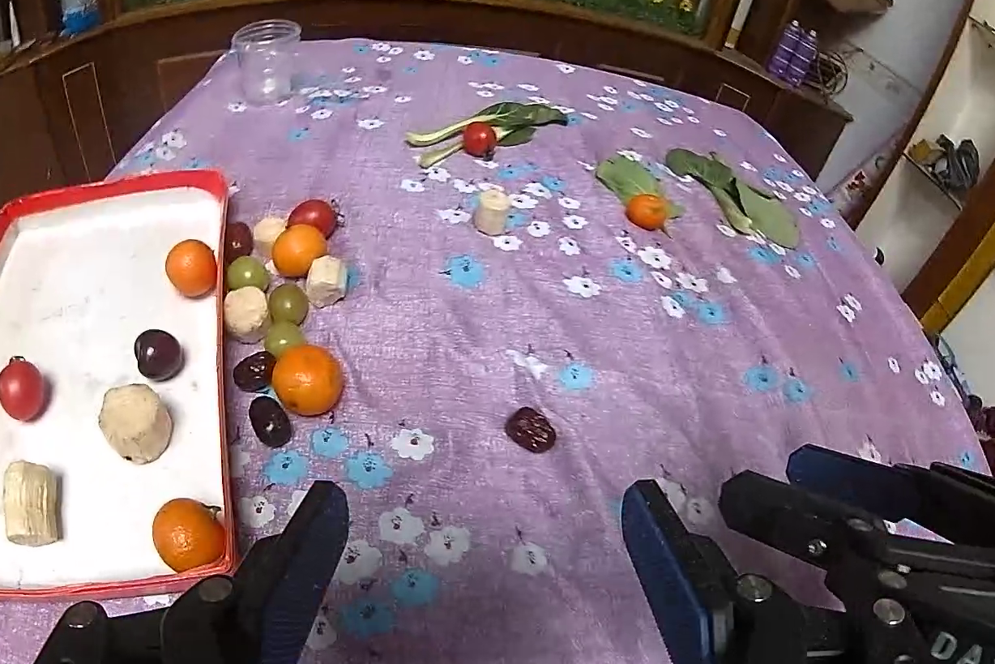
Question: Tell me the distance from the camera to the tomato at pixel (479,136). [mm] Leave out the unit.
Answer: 425

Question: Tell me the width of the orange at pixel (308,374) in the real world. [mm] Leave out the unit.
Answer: 37

